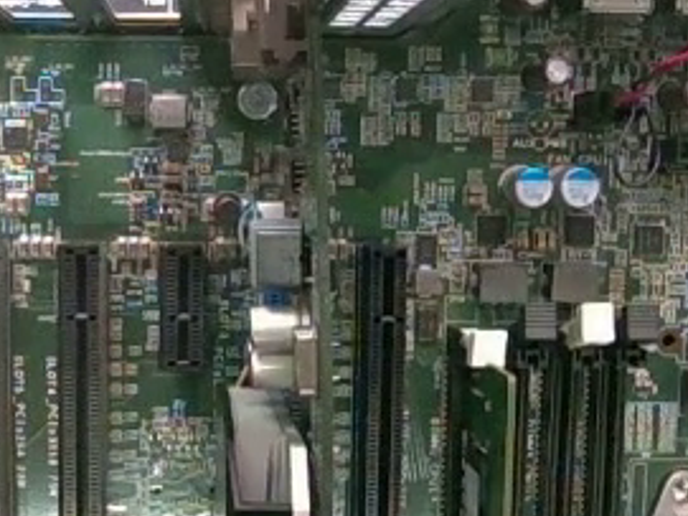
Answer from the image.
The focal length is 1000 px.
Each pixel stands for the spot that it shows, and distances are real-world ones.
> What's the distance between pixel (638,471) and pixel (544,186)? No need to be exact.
I get 7 cm.
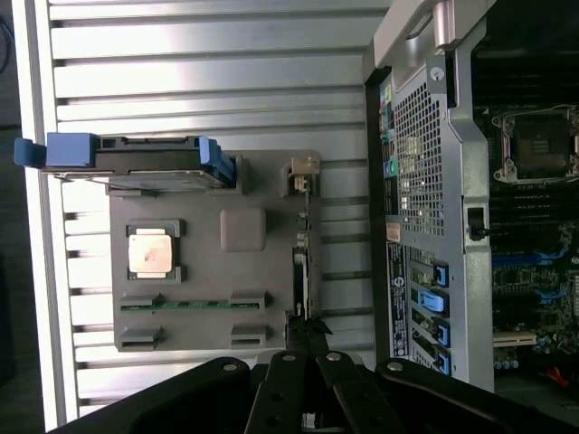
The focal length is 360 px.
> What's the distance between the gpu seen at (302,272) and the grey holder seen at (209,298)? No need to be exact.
I get 12 cm.
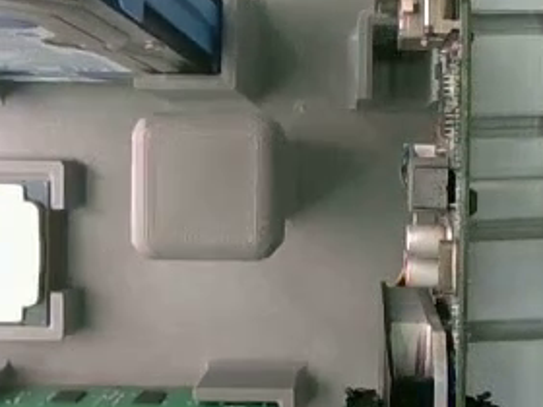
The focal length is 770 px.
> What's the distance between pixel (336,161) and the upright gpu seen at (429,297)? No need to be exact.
I get 14 cm.
